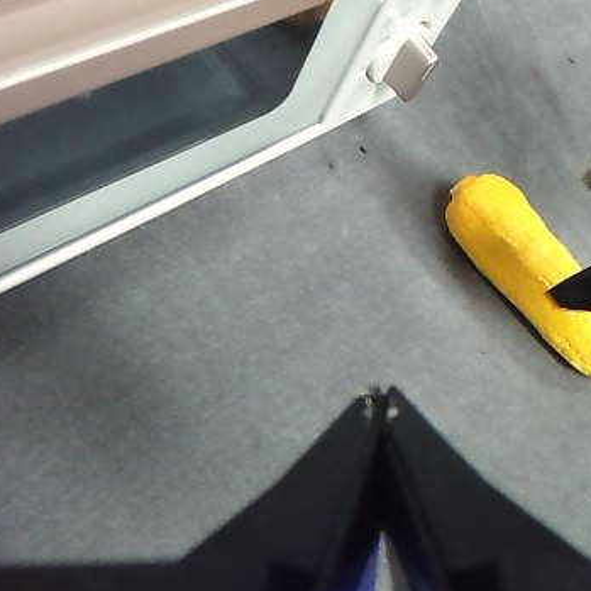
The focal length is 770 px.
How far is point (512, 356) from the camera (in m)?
0.409
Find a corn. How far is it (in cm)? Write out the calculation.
Location: (493, 222)
Edges: (513, 302), (571, 256)
Span in the image = sqrt((571 - 513)**2 + (302 - 256)**2) = 74 px
Actual span ~ 3.9 cm
Depth = focal length * actual span / span in the image = 770 * 3.9 / 74 = 40.6 cm
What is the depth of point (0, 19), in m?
0.166
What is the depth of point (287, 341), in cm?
36.4
